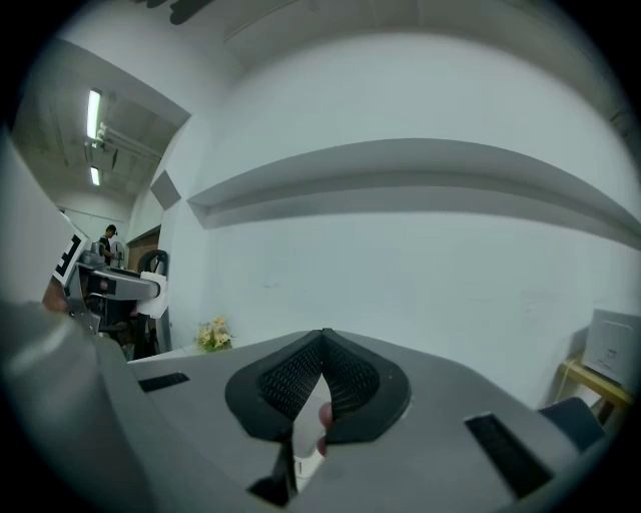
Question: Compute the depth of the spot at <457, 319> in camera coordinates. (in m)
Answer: 0.354 m

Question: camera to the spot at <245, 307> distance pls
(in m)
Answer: 0.623 m

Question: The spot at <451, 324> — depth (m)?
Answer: 0.359 m

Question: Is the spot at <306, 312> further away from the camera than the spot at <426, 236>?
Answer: yes

